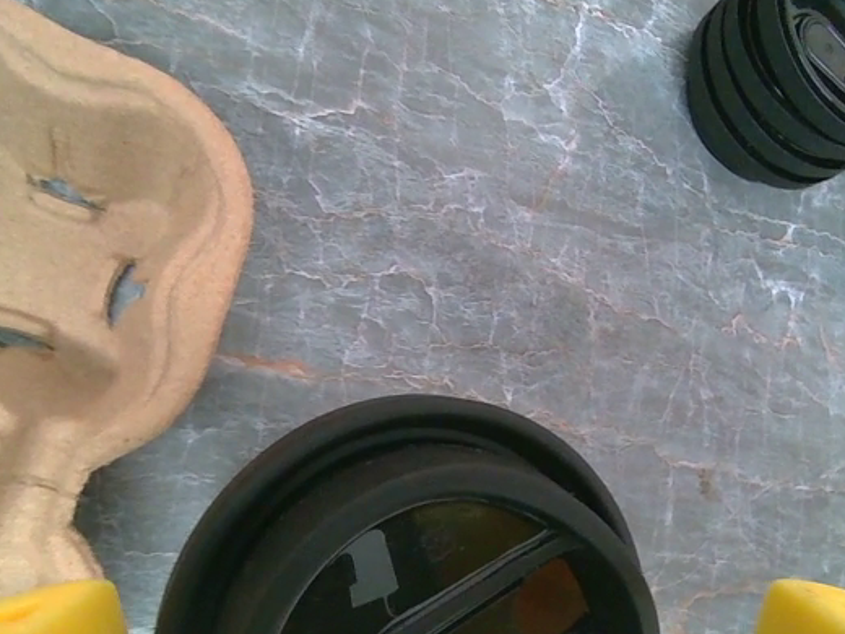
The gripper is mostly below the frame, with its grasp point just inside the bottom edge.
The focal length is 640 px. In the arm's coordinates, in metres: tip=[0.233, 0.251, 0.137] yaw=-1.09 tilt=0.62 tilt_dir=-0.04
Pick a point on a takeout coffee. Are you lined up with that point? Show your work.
Takeout coffee: at (418, 610)
Going straight down, the gripper lands at: (428, 598)
Offset right in the image ≈ -0.001 m
Offset up in the image ≈ -0.002 m
Image right, in the arm's axes = (cos(yaw), sin(yaw)) = (cos(-1.09), sin(-1.09)) = (0.462, -0.887)
Image up, in the arm's axes = (-sin(yaw), cos(yaw)) = (0.887, 0.462)
Move = offset right × image right + offset up × image up = -0.001 × (0.462, -0.887) + (-0.002) × (0.887, 0.462) = (-0.002, 0.000) m
Target = tip + move = (0.233, 0.251) + (-0.002, 0.000) = (0.231, 0.251) m
Length of the move = √((-0.002)² + 0.000²) = 0.002 m
Lined up (within 0.02 m)? 0.002 < 0.02, so yes
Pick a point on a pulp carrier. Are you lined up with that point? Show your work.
Pulp carrier: at (44, 296)
Going straight down, the gripper lands at: (428, 598)
Offset right in the image ≈ -0.080 m
Offset up in the image ≈ 0.063 m
Image right, in the arm's axes = (cos(yaw), sin(yaw)) = (cos(-1.09), sin(-1.09)) = (0.462, -0.887)
Image up, in the arm's axes = (-sin(yaw), cos(yaw)) = (0.887, 0.462)
Move = offset right × image right + offset up × image up = -0.080 × (0.462, -0.887) + 0.063 × (0.887, 0.462) = (0.019, 0.100) m
Target = tip + move = (0.233, 0.251) + (0.019, 0.100) = (0.252, 0.351) m
Length of the move = √(0.019² + 0.100²) = 0.102 m
Lined up (within 0.02 m)? 0.102 ≥ 0.02, so no
